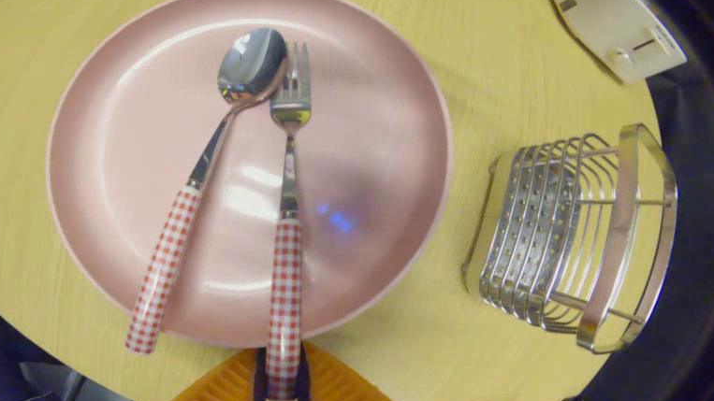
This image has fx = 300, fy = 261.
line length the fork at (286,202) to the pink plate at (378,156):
5 centimetres
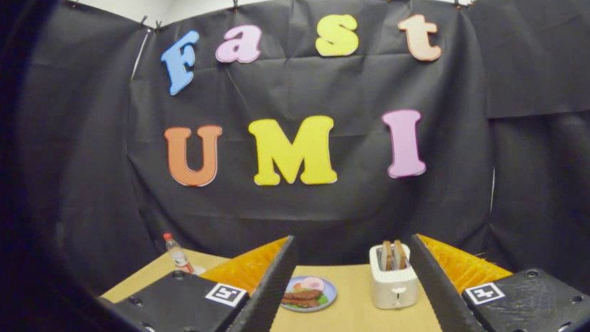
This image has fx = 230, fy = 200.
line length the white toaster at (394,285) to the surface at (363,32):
109 centimetres
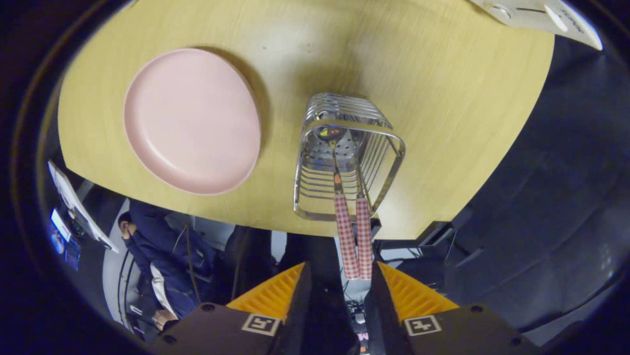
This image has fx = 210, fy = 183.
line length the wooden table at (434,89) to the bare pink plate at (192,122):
31 centimetres
